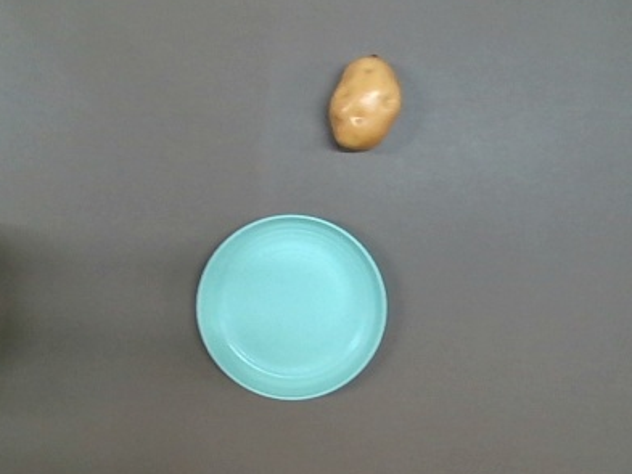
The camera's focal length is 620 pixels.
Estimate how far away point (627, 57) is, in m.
0.647
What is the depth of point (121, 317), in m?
0.675
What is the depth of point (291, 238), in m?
0.654
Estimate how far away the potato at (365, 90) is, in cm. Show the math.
True size: about 9.0 cm
Edges: (365, 57), (365, 150)
Apparent size = 150 - 57 = 93 px
Depth = focal length * true size / apparent size = 620 * 9.0 / 93 = 60.0 cm
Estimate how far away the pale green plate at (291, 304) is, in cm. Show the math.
True size: about 20.0 cm
Edges: (196, 308), (386, 308)
Apparent size = 386 - 196 = 190 px
Depth = focal length * true size / apparent size = 620 * 20.0 / 190 = 65.3 cm
